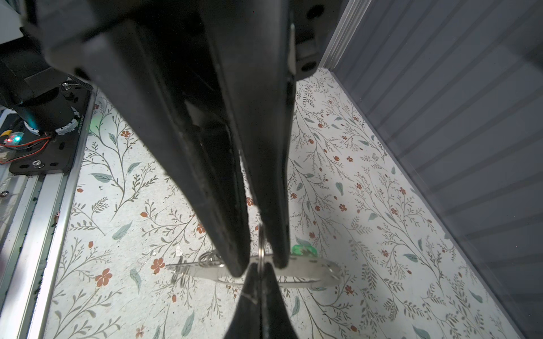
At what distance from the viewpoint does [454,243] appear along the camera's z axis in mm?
436

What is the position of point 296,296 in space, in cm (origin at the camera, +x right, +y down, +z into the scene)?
(5.4, 19.1, 29.4)

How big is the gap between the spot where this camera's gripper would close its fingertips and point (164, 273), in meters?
0.242

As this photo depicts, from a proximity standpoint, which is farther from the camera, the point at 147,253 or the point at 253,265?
the point at 147,253

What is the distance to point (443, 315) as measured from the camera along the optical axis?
1.097 ft

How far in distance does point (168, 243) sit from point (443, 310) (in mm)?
488

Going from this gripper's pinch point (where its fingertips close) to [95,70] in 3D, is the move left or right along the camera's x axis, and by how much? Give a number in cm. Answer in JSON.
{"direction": "left", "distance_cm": 4.4}

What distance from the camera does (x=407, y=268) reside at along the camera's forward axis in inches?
14.43

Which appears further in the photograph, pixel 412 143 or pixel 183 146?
pixel 412 143

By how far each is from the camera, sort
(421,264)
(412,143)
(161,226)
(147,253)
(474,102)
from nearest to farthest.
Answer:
(147,253), (161,226), (421,264), (474,102), (412,143)

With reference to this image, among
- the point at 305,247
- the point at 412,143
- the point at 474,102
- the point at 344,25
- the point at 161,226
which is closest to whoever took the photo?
the point at 161,226

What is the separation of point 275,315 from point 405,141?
64.1 cm

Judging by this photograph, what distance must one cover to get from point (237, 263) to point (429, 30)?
0.677 metres

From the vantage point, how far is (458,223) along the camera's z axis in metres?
0.450

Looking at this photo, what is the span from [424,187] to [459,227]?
10.6cm

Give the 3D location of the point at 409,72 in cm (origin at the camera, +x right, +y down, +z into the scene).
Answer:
(40.4, -23.6, 52.0)

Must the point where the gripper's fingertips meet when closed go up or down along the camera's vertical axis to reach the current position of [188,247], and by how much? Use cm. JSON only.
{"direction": "down", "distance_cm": 7.0}

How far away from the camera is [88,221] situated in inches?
11.04

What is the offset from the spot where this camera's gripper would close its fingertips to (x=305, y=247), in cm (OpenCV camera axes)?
(7.8, 8.6, 24.0)

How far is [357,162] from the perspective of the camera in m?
0.493

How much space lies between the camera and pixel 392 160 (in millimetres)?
530

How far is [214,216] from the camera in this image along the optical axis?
63mm

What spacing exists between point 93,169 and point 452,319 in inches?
26.25

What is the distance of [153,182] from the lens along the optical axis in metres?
0.335

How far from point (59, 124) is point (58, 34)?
1.308 feet

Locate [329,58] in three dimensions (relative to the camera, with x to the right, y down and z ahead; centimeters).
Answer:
(27.0, -39.4, 75.1)

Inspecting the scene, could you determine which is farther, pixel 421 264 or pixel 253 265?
pixel 421 264
